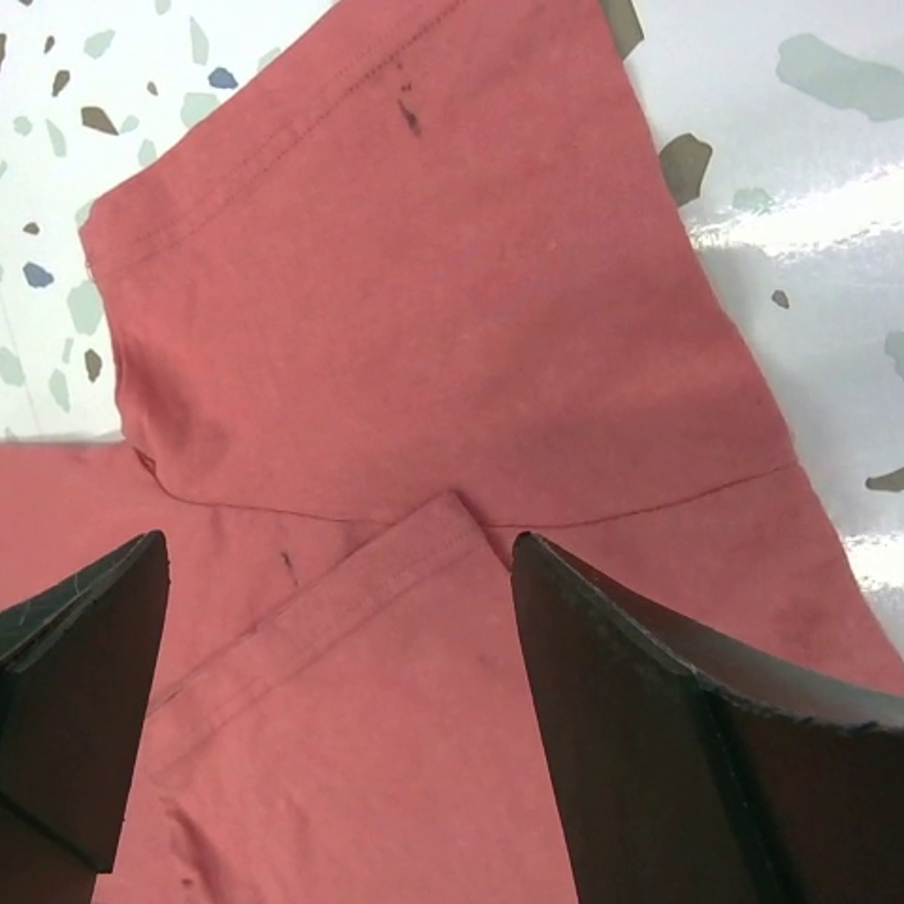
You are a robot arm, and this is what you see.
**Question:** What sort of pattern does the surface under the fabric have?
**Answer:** It has a terrazzo-like pattern of scattered irregular flecks on a white background.

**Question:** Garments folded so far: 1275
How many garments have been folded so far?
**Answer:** So far, 1275 garments have been folded.

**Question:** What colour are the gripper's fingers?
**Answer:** Dark brown to black

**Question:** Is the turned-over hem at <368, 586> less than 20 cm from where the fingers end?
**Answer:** Yes.

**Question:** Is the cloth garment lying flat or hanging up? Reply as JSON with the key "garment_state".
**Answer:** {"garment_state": "lying flat"}

